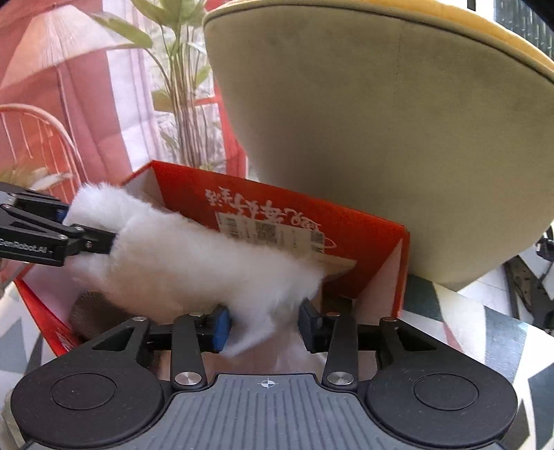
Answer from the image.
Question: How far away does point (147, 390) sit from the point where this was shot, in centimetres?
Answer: Roughly 4.9 cm

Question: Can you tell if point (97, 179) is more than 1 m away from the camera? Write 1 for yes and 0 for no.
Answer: 0

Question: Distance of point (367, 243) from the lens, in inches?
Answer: Roughly 8.9 in

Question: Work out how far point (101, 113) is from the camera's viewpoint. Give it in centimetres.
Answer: Roughly 40.5 cm

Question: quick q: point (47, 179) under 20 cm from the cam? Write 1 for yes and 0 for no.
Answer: 0

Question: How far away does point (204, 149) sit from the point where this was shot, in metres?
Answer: Roughly 0.687 m

